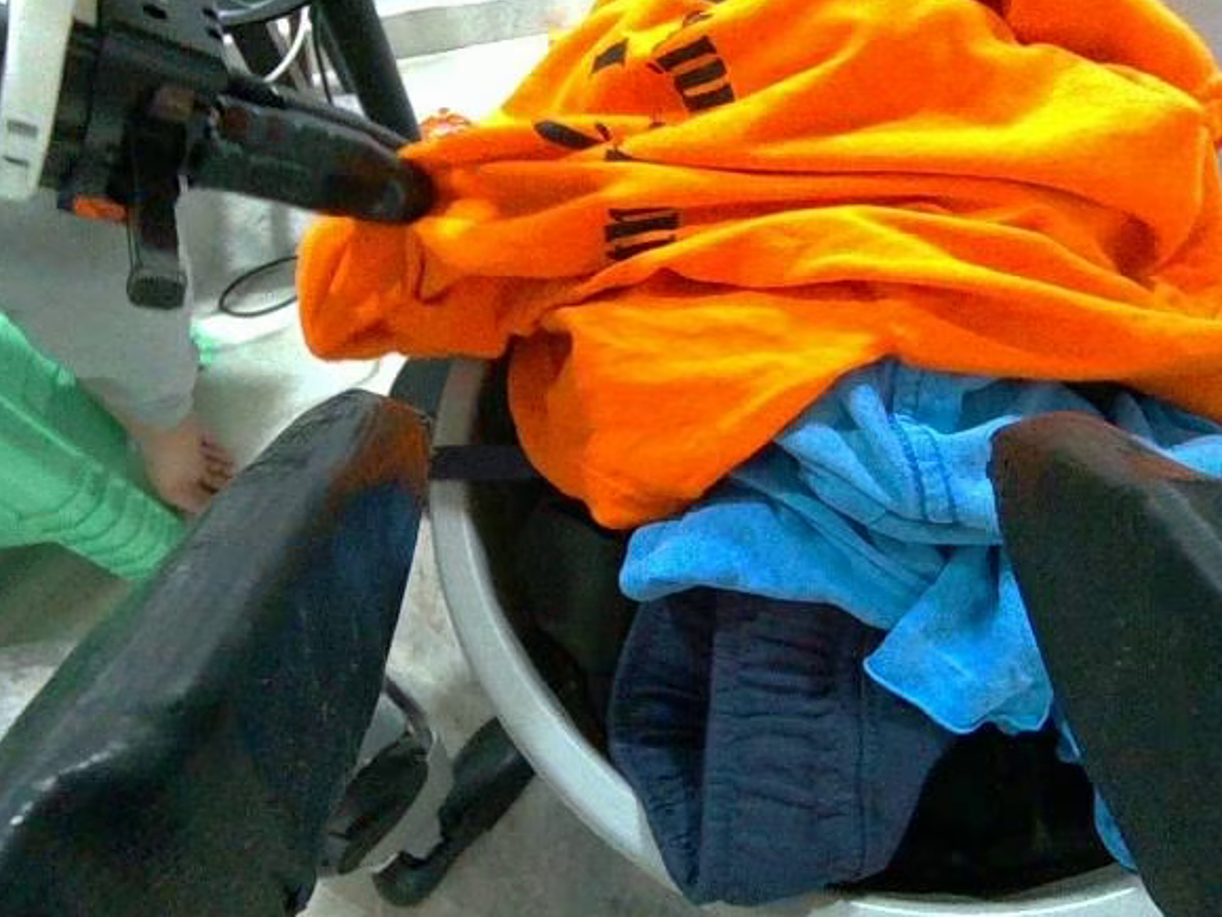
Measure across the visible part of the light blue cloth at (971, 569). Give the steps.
Actual size ~ 9.2 cm
Edge pixels: (951, 729), (995, 379)
Size in the image = sqrt((995 - 951)**2 + (729 - 379)**2) = 353 px
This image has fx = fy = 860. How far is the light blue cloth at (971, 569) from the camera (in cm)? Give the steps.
Depth = focal length * actual size / size in the image = 860 * 9.2 / 353 = 22.4 cm
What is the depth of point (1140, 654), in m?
0.07
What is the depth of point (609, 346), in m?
0.25
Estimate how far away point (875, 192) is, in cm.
22.9
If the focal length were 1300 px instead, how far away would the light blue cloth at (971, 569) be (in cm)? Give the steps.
Depth = focal length * actual size / size in the image = 1300 * 9.2 / 353 = 33.9 cm
